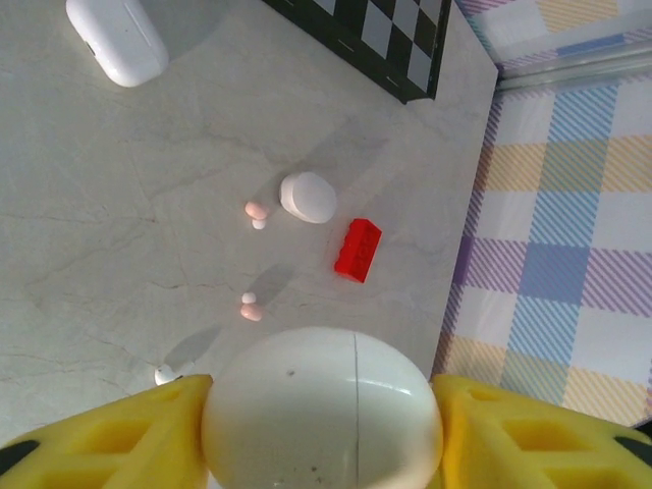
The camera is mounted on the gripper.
Could a parallel gripper set to 2 cm close around the small white pebble-shaped case located at (308, 197)?

No.

Could a parallel gripper set to 2 cm close around the red toy brick located at (357, 250)?

No.

please estimate depth for the red toy brick located at (357, 250)
No need to be exact.

43 cm.

Which object lies further away from the lens, the small white pebble-shaped case located at (308, 197) or the pale stone-look table located at (123, 204)?

The small white pebble-shaped case.

